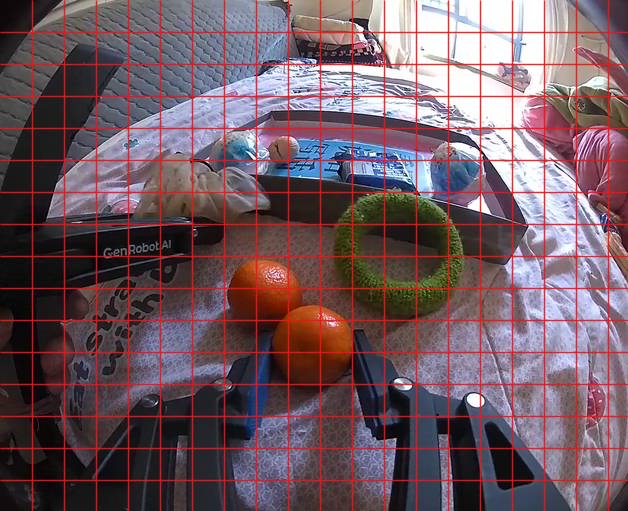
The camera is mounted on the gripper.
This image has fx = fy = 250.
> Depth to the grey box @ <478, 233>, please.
approx. 5.7 inches
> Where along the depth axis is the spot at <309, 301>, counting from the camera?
approx. 5.4 inches
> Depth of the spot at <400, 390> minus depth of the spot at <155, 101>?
approx. -20.4 inches
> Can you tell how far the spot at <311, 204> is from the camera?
approx. 6.8 inches
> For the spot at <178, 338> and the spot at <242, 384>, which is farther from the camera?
the spot at <178, 338>
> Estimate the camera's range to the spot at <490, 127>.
approx. 16.0 inches
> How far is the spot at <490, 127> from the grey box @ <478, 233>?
approx. 19.0 inches
